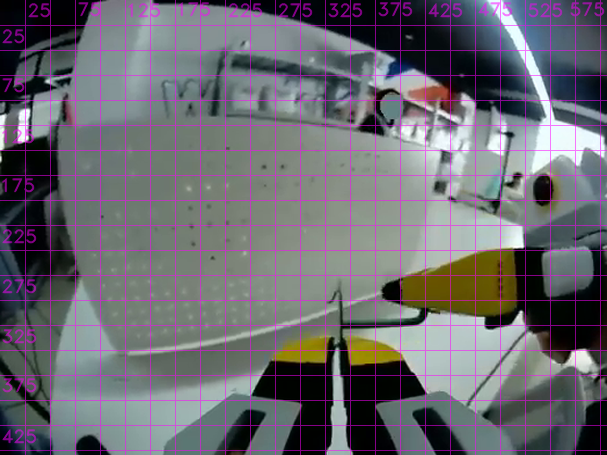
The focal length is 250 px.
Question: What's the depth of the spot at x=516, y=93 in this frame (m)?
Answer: 2.76 m

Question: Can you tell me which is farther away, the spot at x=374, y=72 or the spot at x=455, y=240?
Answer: the spot at x=374, y=72

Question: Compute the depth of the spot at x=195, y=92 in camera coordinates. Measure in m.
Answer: 2.16 m

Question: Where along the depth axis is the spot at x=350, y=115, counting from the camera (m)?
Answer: 2.66 m

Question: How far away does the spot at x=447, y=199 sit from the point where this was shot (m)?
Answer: 1.79 m

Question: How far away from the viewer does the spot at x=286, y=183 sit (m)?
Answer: 0.35 m

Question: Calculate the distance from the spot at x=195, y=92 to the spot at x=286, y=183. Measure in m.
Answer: 2.54 m

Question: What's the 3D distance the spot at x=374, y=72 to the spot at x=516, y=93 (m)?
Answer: 3.13 m

